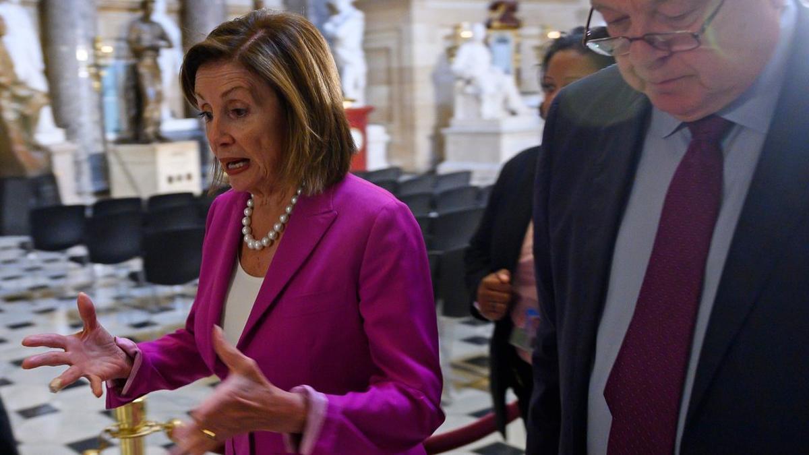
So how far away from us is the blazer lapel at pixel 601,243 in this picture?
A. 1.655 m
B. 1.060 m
A.
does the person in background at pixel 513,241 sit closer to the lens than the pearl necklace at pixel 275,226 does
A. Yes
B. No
B.
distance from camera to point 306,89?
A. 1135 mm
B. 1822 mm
B.
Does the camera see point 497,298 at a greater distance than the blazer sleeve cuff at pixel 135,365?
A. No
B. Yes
B.
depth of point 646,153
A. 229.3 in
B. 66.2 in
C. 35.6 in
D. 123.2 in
B.
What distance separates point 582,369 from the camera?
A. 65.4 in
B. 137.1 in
A.
